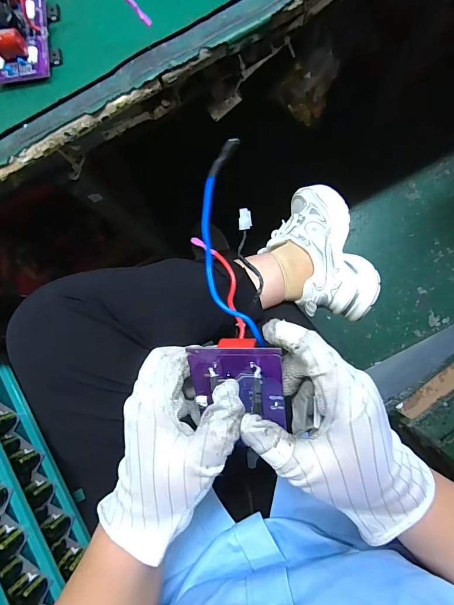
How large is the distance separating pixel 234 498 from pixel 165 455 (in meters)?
0.17

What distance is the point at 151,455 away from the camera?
20.7 centimetres

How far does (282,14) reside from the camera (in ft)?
1.13

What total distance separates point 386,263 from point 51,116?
94.9 cm

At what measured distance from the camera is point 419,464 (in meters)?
0.23

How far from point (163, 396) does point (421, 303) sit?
1.01m

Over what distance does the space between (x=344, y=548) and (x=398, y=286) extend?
888 millimetres

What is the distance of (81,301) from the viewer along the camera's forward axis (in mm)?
371

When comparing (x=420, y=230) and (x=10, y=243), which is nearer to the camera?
(x=10, y=243)

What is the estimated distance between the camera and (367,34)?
0.90m

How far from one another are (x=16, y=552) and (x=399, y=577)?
780 millimetres

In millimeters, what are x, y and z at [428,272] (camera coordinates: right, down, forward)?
(608, -91, 1005)

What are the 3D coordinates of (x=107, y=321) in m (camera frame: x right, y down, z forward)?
(-0.137, 0.022, 0.381)

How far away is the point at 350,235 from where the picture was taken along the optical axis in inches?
40.48

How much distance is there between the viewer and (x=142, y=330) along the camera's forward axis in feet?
1.30

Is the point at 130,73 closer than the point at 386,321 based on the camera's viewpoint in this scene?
Yes

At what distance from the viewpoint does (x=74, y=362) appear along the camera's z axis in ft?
1.26

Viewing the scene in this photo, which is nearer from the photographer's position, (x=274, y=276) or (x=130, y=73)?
(x=130, y=73)

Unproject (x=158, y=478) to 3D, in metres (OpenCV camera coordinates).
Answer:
(-0.042, 0.109, 0.206)

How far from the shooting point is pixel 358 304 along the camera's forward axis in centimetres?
49.0

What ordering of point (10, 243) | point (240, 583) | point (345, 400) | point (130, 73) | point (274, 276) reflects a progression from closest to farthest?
point (345, 400) → point (240, 583) → point (130, 73) → point (274, 276) → point (10, 243)

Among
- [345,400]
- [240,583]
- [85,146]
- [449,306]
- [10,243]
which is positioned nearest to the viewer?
[345,400]

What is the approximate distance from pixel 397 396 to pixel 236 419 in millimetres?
815
